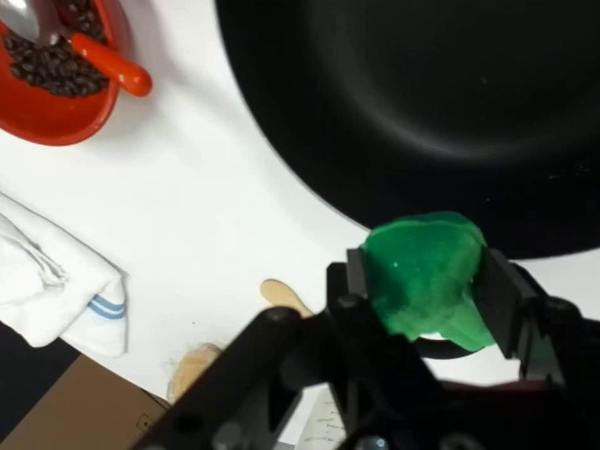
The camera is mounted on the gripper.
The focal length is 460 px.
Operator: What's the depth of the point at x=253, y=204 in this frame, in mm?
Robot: approximately 397 mm
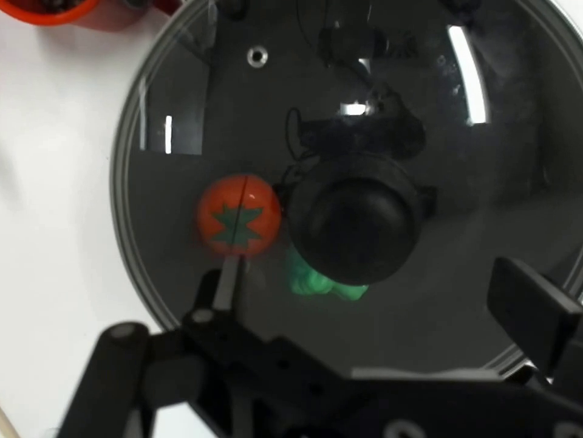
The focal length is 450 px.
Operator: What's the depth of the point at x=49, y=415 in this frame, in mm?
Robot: approximately 410 mm
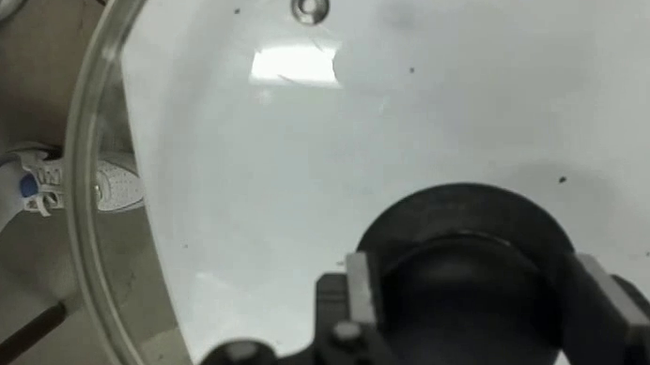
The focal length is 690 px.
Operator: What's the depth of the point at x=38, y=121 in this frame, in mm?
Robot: approximately 1204 mm
